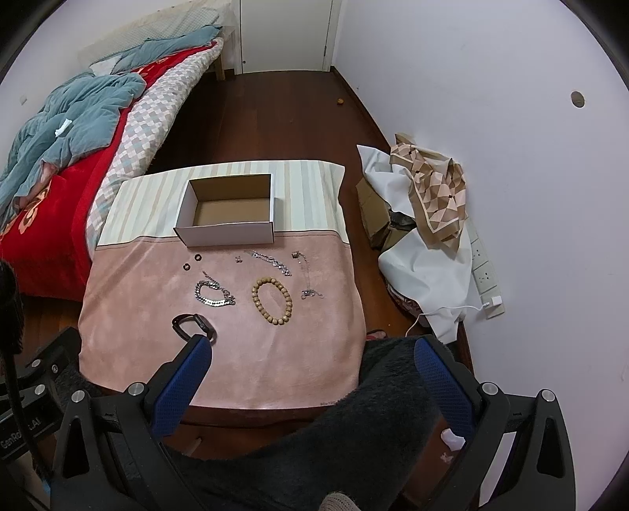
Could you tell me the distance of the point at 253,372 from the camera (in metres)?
0.36

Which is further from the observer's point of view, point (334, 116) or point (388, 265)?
point (334, 116)

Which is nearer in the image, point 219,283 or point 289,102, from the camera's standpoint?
point 219,283

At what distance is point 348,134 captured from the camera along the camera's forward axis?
1.37 meters

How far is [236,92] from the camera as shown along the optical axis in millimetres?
1540

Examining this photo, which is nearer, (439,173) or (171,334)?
(171,334)

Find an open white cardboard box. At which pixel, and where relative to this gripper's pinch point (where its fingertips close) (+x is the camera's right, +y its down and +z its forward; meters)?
[225, 233], offset (-0.157, -0.098, 0.285)

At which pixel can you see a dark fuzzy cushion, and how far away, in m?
[354,432], 0.253 m

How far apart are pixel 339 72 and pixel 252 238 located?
2219 millimetres

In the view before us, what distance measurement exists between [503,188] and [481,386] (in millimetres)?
775

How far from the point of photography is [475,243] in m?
0.71

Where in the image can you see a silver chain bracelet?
[212, 296]

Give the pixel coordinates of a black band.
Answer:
[193, 325]

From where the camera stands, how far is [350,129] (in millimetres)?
1394

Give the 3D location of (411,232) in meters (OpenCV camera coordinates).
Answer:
(0.353, -0.123, 0.809)

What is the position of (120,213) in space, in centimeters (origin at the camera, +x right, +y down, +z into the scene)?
(-48.7, -13.7, 46.0)

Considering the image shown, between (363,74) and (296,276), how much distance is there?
66.23 inches

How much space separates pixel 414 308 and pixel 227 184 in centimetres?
67.5

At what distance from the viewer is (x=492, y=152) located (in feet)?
1.81

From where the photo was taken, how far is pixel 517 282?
0.54m

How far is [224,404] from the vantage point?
1.085 ft

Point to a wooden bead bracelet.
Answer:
(273, 301)
